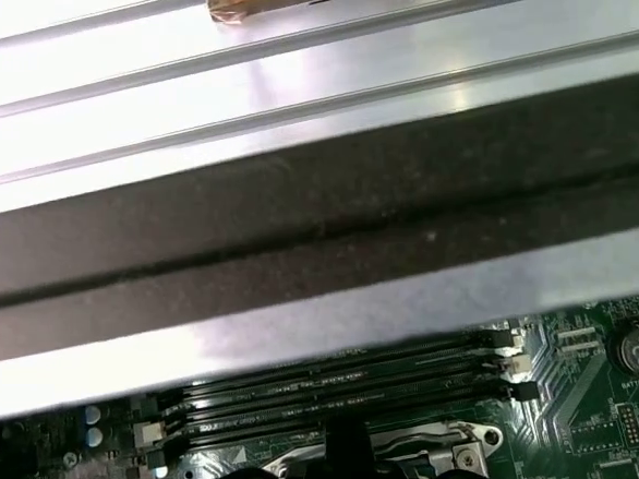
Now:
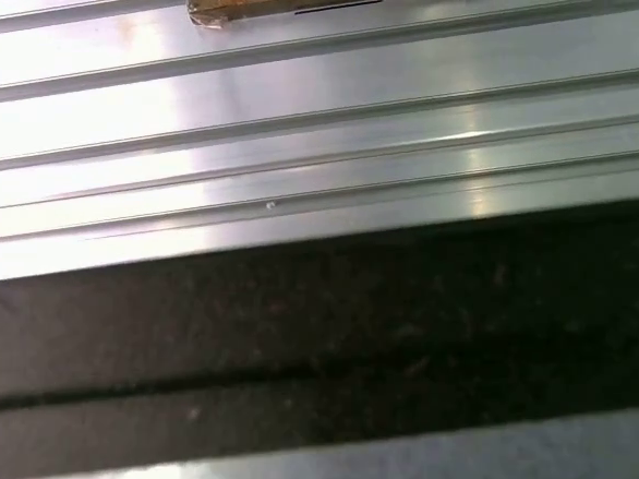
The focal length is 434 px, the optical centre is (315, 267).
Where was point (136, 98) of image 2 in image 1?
[169, 93]
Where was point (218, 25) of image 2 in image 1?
[238, 20]
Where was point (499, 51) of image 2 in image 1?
[496, 25]
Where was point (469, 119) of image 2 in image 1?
[472, 89]
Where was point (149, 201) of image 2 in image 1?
hidden
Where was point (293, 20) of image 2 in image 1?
[307, 10]
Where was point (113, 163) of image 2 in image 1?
[153, 153]
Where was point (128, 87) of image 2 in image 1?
[161, 84]
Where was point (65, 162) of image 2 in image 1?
[110, 155]
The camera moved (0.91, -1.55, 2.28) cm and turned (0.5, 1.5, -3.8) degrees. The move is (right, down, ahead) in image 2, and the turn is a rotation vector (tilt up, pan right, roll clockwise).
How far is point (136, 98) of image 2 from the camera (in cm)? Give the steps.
Match in image 1: (169, 93)
Lens distortion: small
Corrected for the turn = (169, 93) rotated by (-0.5, -1.5, 3.8) degrees = (169, 86)
Disparity in x = 169 − 136 = 33 px
Pixels from centre = 169 − 315 = -146 px
Depth = (focal length × move right − pixels from centre × move ahead) / disparity = (434 × 0.91 − (-146) × 2.28) / 33 = (394.94 − (-332.88)) / 33 = 727.82 / 33 = 22.1 cm
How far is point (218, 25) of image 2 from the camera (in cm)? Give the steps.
Match in image 1: (238, 20)
Lens distortion: small
Corrected for the turn = (238, 20) rotated by (-0.5, -1.5, 3.8) degrees = (243, 19)
Disparity in x = 243 − 218 = 25 px
Pixels from centre = 243 − 315 = -72 px
Depth = (focal length × move right − pixels from centre × move ahead) / disparity = (434 × 0.91 − (-72) × 2.28) / 25 = (394.94 − (-164.16)) / 25 = 559.1 / 25 = 22.4 cm
